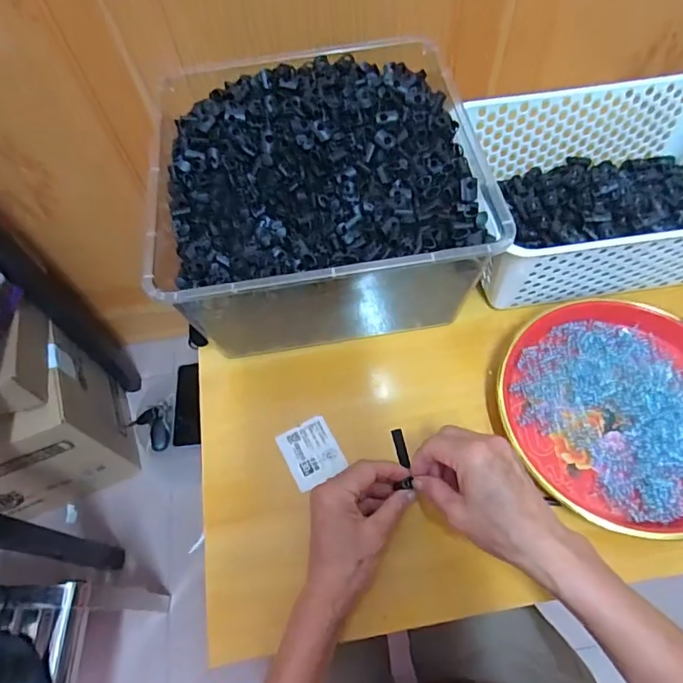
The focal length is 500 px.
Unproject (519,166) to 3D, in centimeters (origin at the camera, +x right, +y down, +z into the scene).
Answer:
(20.8, -20.5, 58.8)

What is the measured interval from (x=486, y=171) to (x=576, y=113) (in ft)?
0.651

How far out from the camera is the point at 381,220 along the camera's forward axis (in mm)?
439

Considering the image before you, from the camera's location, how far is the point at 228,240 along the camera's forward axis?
47.2 centimetres

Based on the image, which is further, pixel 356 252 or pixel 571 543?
pixel 356 252

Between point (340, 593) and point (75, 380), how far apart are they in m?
0.657

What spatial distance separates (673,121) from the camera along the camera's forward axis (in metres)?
0.569

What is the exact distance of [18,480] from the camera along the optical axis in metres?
0.847

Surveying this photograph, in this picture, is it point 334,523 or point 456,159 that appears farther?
point 456,159

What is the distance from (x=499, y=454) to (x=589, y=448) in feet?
0.485

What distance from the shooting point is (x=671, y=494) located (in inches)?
16.59

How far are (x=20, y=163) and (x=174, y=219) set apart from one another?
396 millimetres

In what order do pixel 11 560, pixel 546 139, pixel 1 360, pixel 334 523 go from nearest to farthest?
1. pixel 334 523
2. pixel 546 139
3. pixel 1 360
4. pixel 11 560

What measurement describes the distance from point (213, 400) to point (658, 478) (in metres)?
0.408

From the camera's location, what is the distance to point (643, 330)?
50.0 cm

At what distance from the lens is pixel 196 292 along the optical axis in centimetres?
39.5

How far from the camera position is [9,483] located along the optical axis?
2.777 ft

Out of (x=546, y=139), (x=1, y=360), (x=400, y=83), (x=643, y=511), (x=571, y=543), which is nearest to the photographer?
(x=571, y=543)

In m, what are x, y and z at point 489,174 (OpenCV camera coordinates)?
(0.126, -0.142, 0.428)

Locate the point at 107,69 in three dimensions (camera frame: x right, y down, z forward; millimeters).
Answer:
(-282, -328, 605)

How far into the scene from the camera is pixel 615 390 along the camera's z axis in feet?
1.523

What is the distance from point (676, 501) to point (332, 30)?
0.617m

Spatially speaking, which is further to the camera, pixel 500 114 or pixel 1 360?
pixel 1 360
